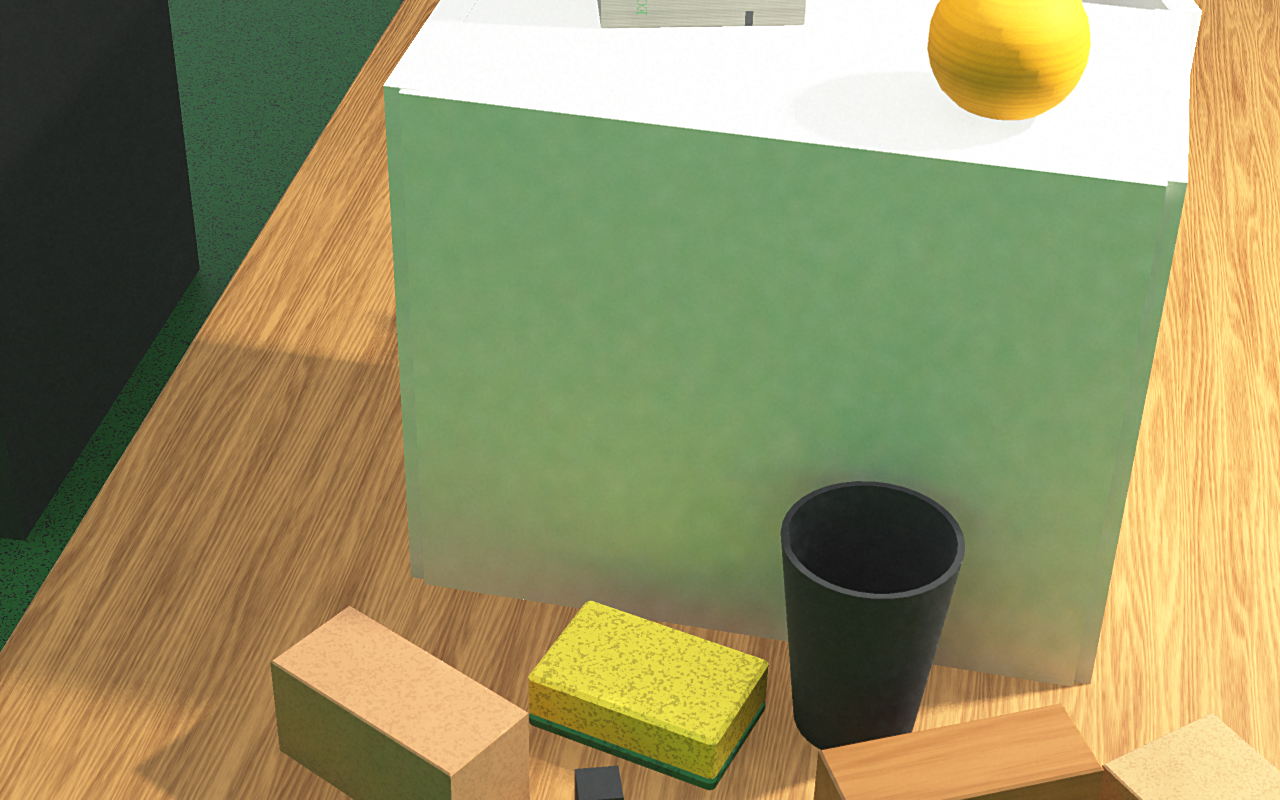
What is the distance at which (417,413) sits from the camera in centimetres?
96.8

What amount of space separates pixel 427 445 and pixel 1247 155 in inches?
25.75

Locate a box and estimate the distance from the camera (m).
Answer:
[395,719], 0.878 m

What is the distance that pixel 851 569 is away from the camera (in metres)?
0.951

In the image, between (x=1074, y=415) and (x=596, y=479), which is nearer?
(x=1074, y=415)

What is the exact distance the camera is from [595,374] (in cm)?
93.5

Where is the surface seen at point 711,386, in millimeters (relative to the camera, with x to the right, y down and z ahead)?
(31, -6, 925)

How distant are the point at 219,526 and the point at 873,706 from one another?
34.4 centimetres

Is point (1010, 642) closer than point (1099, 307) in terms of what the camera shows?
No

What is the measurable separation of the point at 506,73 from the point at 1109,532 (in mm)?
323

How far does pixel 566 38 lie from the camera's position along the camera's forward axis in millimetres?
916

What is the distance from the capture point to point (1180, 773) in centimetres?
90.7

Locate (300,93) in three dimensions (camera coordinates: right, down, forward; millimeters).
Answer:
(-514, -464, 3273)

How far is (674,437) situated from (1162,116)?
9.72 inches

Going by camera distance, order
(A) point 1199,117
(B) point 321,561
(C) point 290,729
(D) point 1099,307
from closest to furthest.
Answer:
(D) point 1099,307 < (C) point 290,729 < (B) point 321,561 < (A) point 1199,117

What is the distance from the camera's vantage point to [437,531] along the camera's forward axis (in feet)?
3.303

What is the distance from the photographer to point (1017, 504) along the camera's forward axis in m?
0.927

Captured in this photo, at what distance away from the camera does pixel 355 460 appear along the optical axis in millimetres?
1104
